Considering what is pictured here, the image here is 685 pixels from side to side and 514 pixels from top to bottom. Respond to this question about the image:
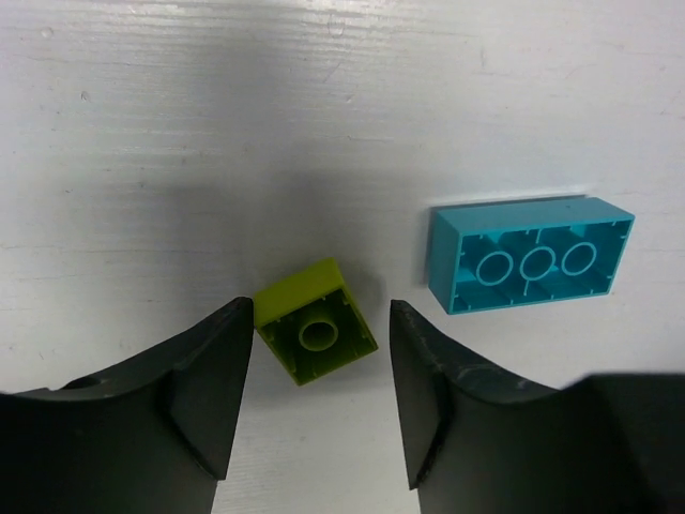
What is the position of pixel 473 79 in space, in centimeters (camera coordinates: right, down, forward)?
(4.3, -5.6, 13.0)

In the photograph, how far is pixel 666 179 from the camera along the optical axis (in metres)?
0.161

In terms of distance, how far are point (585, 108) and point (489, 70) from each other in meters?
0.040

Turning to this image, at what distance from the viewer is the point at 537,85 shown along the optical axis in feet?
0.440

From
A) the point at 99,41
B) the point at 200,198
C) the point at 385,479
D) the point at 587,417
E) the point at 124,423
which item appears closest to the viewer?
the point at 587,417

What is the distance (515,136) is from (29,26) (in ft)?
0.471

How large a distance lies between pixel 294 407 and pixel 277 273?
2.66 inches

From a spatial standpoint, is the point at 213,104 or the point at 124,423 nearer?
the point at 124,423

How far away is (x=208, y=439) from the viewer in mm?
101

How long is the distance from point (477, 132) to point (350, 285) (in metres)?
0.069

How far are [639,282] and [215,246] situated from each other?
0.593 ft

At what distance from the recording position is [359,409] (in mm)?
190

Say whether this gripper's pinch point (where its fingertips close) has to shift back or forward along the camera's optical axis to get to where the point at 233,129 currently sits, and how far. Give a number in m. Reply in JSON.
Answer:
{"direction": "back", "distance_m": 0.025}

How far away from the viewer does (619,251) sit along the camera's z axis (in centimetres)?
14.3

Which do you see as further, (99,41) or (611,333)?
(611,333)

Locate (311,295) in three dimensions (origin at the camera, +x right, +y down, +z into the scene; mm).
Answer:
(-7, 11, 132)

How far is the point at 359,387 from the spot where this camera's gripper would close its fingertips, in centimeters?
5.4

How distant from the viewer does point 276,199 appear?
13.7cm

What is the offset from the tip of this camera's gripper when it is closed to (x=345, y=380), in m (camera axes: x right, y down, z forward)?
(0.010, 0.034, 0.031)

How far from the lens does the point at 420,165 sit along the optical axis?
0.140 m

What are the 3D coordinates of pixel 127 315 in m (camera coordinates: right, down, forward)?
(-0.073, 0.019, 0.147)

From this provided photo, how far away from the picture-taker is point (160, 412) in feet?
0.244

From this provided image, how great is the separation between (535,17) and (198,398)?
0.141 meters

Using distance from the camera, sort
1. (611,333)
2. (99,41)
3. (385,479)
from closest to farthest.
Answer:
(99,41) → (611,333) → (385,479)

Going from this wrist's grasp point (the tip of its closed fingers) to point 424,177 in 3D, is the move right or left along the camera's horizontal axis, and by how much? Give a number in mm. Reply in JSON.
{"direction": "right", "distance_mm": 36}

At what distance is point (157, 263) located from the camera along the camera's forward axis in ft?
0.460
